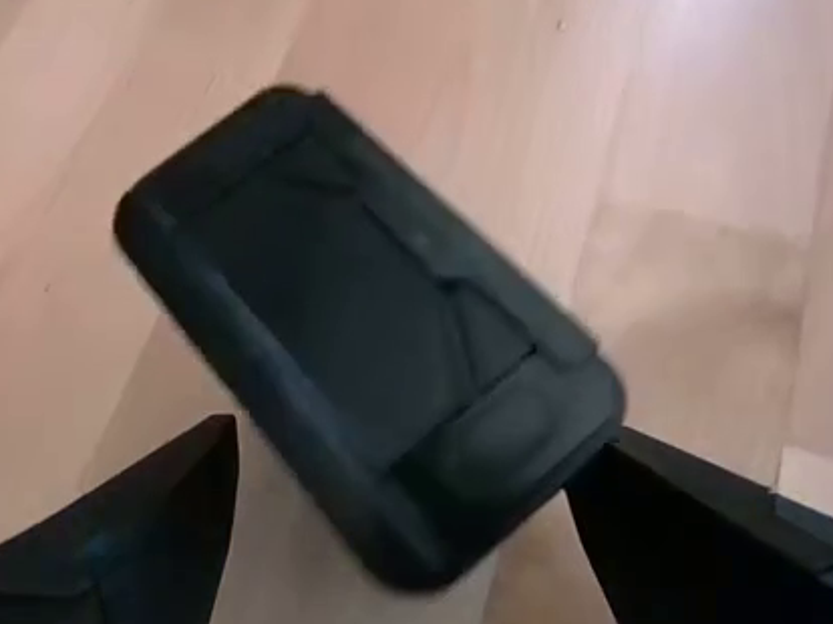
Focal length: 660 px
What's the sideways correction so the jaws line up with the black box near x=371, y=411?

0.6 cm left.

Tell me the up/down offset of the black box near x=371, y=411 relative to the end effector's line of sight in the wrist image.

2.5 cm up.

